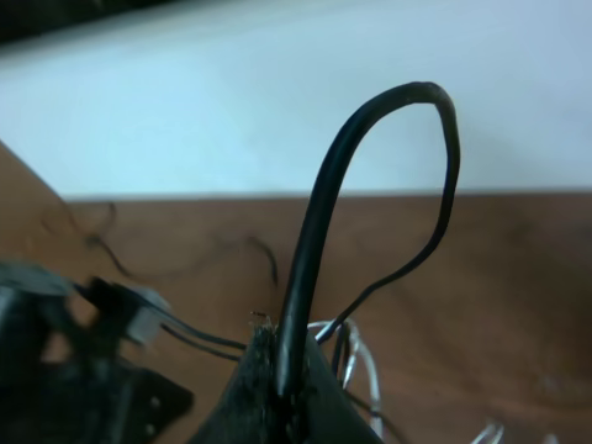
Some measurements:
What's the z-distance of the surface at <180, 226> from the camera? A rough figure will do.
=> Looking through the camera, the surface at <180, 226> is about 34 inches away.
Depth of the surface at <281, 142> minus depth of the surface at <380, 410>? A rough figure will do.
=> Along the optical axis, the surface at <281, 142> is offset behind the surface at <380, 410> by 7 inches.
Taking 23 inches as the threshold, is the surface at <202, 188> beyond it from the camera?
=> Yes.
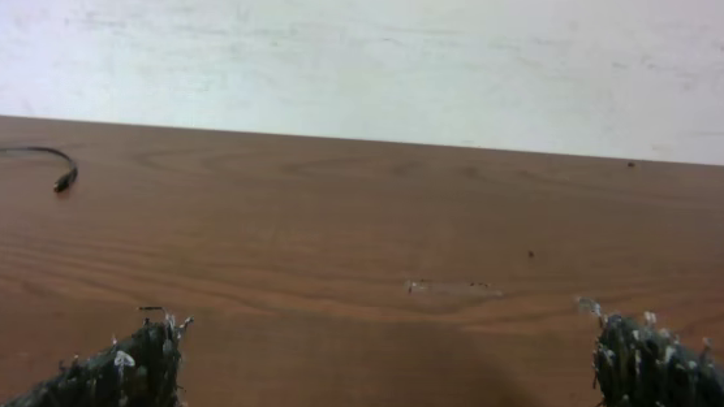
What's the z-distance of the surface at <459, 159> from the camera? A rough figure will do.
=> Looking through the camera, the surface at <459, 159> is about 23 inches away.
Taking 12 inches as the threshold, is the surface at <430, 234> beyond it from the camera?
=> Yes.
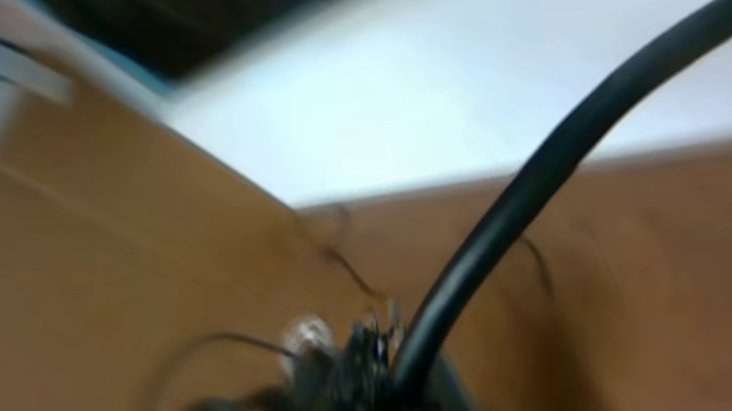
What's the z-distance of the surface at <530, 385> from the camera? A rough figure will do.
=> Looking through the camera, the surface at <530, 385> is about 26 inches away.
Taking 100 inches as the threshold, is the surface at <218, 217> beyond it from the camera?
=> No.
